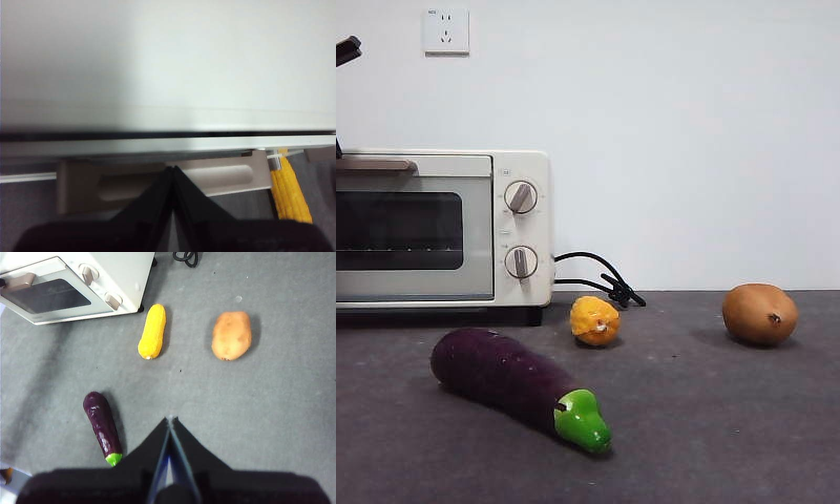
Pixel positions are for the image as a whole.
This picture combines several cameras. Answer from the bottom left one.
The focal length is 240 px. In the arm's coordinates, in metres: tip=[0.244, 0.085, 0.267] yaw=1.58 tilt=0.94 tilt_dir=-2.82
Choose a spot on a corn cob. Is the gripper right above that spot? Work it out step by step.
Corn cob: pixel (152, 330)
Going straight down, the gripper lands at: (239, 476)
Error right in the image ≈ -0.128 m
Error up in the image ≈ 0.269 m
Image right, in the arm's axes = (cos(yaw), sin(yaw)) = (cos(1.58), sin(1.58)) = (-0.009, 1.000)
Image up, in the arm's axes = (-sin(yaw), cos(yaw)) = (-1.000, -0.009)
Move = error right · image right + error up · image up = -0.128 · (-0.009, 1.000) + 0.269 · (-1.000, -0.009) = (-0.268, -0.130) m
New position = tip + move = (0.244, 0.085) + (-0.268, -0.130) = (-0.024, -0.045) m
Length of the move = √((-0.268)² + (-0.130)²) = 0.298 m
Lined up (within 0.02 m)? 0.298 ≥ 0.02, so no
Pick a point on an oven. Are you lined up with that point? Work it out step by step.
Oven: pixel (74, 283)
Going straight down, the gripper lands at: (239, 476)
Error right in the image ≈ -0.260 m
Error up in the image ≈ 0.351 m
Image right, in the arm's axes = (cos(yaw), sin(yaw)) = (cos(1.58), sin(1.58)) = (-0.009, 1.000)
Image up, in the arm's axes = (-sin(yaw), cos(yaw)) = (-1.000, -0.009)
Move = error right · image right + error up · image up = -0.260 · (-0.009, 1.000) + 0.351 · (-1.000, -0.009) = (-0.349, -0.263) m
New position = tip + move = (0.244, 0.085) + (-0.349, -0.263) = (-0.105, -0.178) m
Length of the move = √((-0.349)² + (-0.263)²) = 0.437 m
Lined up (within 0.02 m)? 0.437 ≥ 0.02, so no
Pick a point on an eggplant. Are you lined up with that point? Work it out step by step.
Eggplant: pixel (102, 428)
Going straight down, the gripper lands at: (239, 476)
Error right in the image ≈ -0.230 m
Error up in the image ≈ 0.086 m
Image right, in the arm's axes = (cos(yaw), sin(yaw)) = (cos(1.58), sin(1.58)) = (-0.009, 1.000)
Image up, in the arm's axes = (-sin(yaw), cos(yaw)) = (-1.000, -0.009)
Move = error right · image right + error up · image up = -0.230 · (-0.009, 1.000) + 0.086 · (-1.000, -0.009) = (-0.084, -0.231) m
New position = tip + move = (0.244, 0.085) + (-0.084, -0.231) = (0.160, -0.146) m
Length of the move = √((-0.084)² + (-0.231)²) = 0.246 m
Lined up (within 0.02 m)? 0.246 ≥ 0.02, so no
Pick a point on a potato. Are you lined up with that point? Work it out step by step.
Potato: pixel (231, 335)
Going straight down, the gripper lands at: (239, 476)
Error right in the image ≈ 0.023 m (measured in the arm's xy plane; from this camera angle, the point appears left of the landing spot)
Error up in the image ≈ 0.201 m
Image right, in the arm's axes = (cos(yaw), sin(yaw)) = (cos(1.58), sin(1.58)) = (-0.009, 1.000)
Image up, in the arm's axes = (-sin(yaw), cos(yaw)) = (-1.000, -0.009)
Move = error right · image right + error up · image up = 0.023 · (-0.009, 1.000) + 0.201 · (-1.000, -0.009) = (-0.201, 0.021) m
New position = tip + move = (0.244, 0.085) + (-0.201, 0.021) = (0.043, 0.106) m
Length of the move = √((-0.201)² + 0.021²) = 0.202 m
Lined up (within 0.02 m)? 0.202 ≥ 0.02, so no
